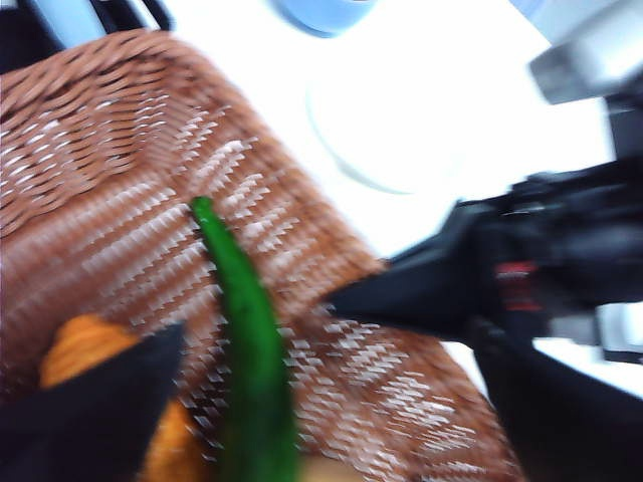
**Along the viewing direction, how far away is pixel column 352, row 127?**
51.7 centimeters, roughly.

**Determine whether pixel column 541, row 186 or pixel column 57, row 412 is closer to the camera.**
Pixel column 57, row 412.

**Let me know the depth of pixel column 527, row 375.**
That's 10.2 centimeters.

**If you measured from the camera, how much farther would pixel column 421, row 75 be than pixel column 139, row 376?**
Approximately 51.1 centimeters.

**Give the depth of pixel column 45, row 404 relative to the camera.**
8.4 centimeters from the camera.

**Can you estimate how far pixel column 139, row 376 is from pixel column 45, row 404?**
It comes to 2.2 centimeters.

